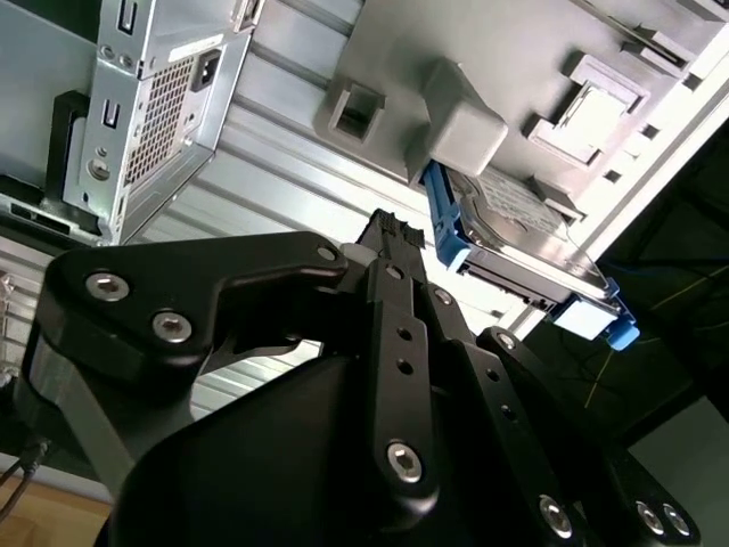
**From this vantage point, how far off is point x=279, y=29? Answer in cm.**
~31.1 centimeters

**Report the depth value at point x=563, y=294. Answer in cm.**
~23.6 centimeters

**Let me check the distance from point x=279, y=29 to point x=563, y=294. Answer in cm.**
~25.5 centimeters

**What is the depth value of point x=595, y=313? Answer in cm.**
~23.7 centimeters

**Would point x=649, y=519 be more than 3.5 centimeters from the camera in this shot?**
yep

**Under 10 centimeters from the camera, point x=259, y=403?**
yep

